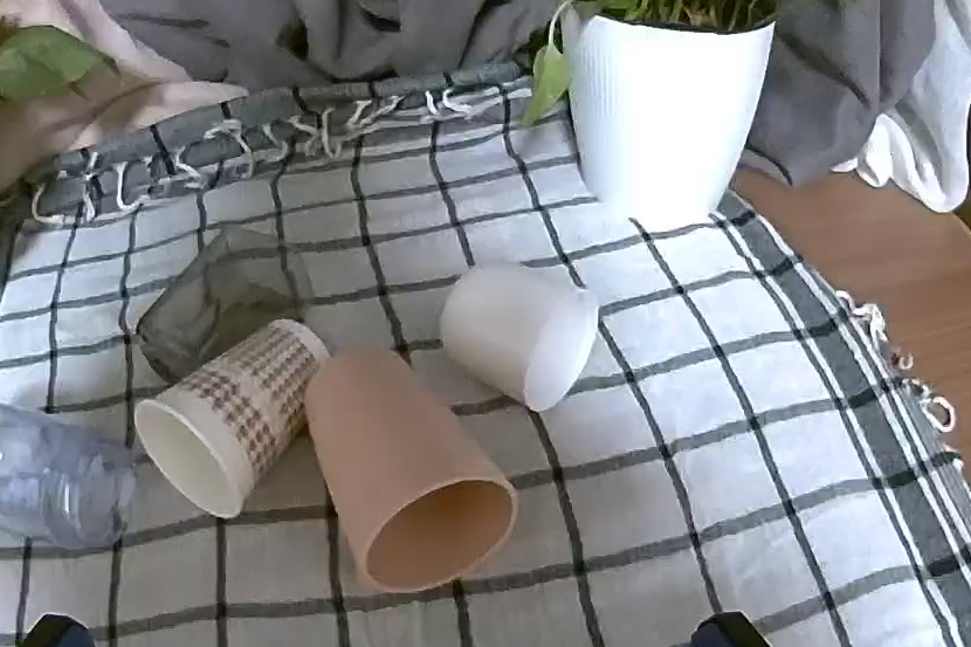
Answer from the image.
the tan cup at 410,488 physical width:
7 cm.
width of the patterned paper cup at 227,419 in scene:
6 cm.
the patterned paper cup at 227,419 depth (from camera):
34 cm.
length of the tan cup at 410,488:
12 cm.
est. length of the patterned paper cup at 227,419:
11 cm.
